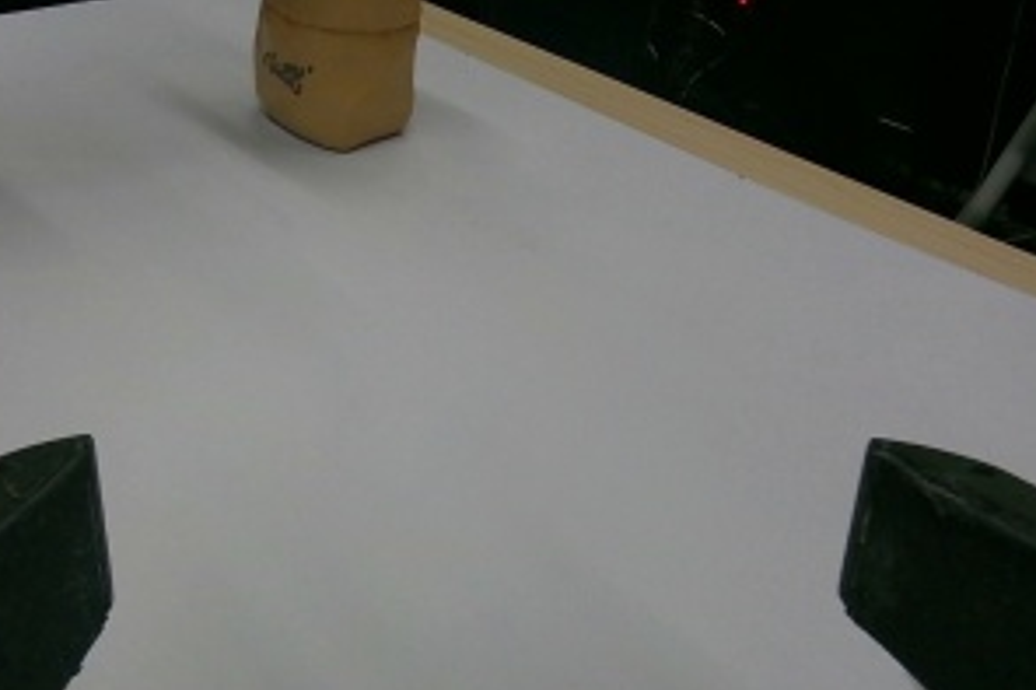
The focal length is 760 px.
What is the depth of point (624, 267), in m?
0.320
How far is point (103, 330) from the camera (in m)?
0.267
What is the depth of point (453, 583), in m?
0.204
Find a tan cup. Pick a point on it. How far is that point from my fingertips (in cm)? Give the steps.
Where the fingertips would meet: at (468, 460), depth ≈ 11.2 cm
Tan cup: at (337, 68), depth ≈ 34.8 cm
Ahead = object depth − fingertip depth = 34.8 − 11.2 = 23.6 cm
Right of the fingertips ≈ -4.1 cm
Down from the fingertips ≈ -16.6 cm
Total distance = √(ahead² + right² + down²) = √(23.6² + (-4.1)² + (-16.6)²) = 29.1 cm
